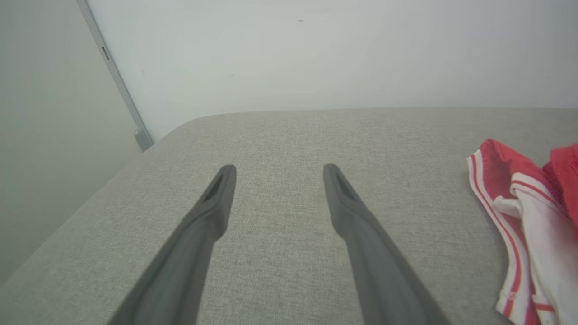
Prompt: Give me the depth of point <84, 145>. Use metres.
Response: Close to 0.639 metres.

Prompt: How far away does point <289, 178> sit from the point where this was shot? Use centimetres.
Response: Estimated at 27.6 centimetres.

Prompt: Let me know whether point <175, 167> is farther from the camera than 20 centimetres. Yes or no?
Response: yes

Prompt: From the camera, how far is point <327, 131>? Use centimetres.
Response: It's about 37.0 centimetres away.

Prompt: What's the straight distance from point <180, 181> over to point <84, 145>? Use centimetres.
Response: I get 58.1 centimetres.

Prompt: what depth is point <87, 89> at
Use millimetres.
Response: 631 millimetres.

